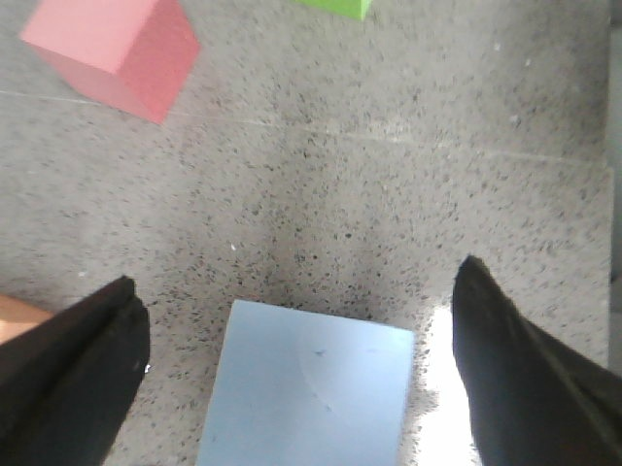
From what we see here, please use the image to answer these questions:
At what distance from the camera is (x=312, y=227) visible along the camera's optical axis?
0.921 feet

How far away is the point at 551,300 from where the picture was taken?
10.12 inches

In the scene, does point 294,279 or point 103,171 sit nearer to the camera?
point 294,279

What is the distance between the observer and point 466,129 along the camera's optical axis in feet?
0.94

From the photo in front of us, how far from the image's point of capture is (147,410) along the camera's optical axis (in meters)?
0.26

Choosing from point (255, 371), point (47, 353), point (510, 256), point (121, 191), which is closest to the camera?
point (47, 353)

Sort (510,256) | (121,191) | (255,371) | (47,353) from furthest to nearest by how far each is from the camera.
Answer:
1. (121,191)
2. (510,256)
3. (255,371)
4. (47,353)

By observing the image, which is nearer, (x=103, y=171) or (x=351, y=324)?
(x=351, y=324)

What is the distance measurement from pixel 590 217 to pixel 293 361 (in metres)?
0.19

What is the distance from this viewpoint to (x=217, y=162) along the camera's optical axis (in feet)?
0.98

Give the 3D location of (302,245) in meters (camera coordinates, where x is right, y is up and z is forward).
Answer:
(-0.005, -0.020, 0.278)

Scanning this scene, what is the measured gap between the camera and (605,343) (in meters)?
0.25

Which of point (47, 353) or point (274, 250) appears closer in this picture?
point (47, 353)

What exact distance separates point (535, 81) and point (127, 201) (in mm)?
260

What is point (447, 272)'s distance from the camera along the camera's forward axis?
0.873 feet

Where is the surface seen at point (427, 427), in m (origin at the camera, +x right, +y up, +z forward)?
(0.059, -0.111, 0.246)

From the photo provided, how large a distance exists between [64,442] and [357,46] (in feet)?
0.93

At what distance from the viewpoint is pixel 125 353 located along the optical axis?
0.295 feet

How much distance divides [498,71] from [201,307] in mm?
228

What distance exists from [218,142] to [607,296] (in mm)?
238

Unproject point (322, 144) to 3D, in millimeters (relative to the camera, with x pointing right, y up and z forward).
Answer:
(6, 42, 294)

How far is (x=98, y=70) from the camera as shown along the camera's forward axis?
0.834 feet
